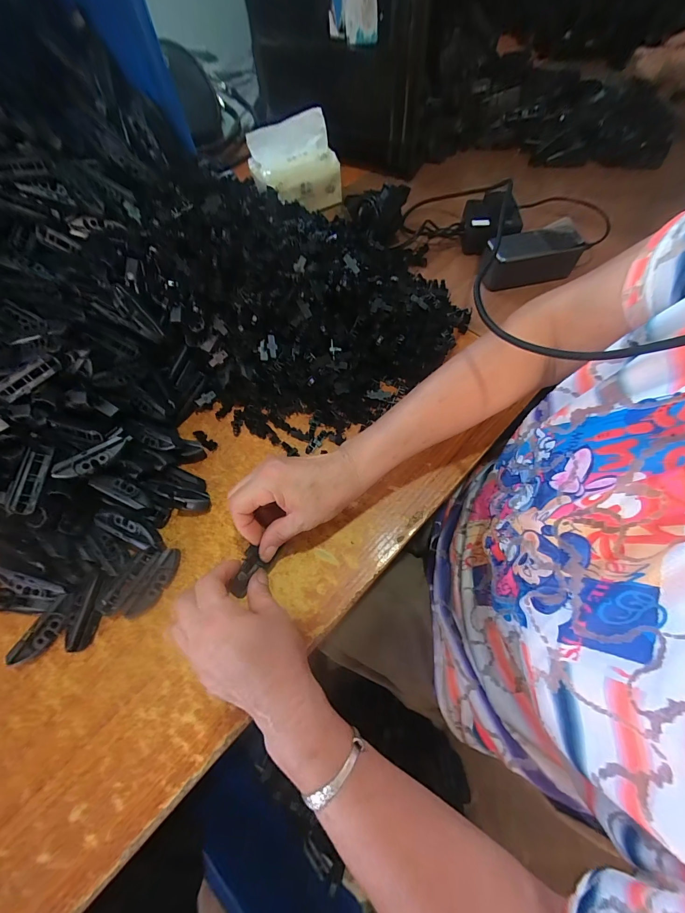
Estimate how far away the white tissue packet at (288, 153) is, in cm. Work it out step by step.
Endpoints: (292, 115), (324, 211)
Physical span ≈ 16.5 cm
Span in the image = √((324 − 292)² + (211 − 115)²) = 101 px
Focal length ≈ 350 px
Distance from the camera = focal length × physical span / span in the image = 350 × 16.5 / 101 = 57.2 cm
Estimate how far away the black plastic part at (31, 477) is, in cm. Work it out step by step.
Endpoints: (40, 446), (15, 514)
Physical span ≈ 7.2 cm
Span in the image = √((40 − 15)² + (514 − 446)²) = 72 px
Distance from the camera = focal length × physical span / span in the image = 350 × 7.2 / 72 = 35.0 cm
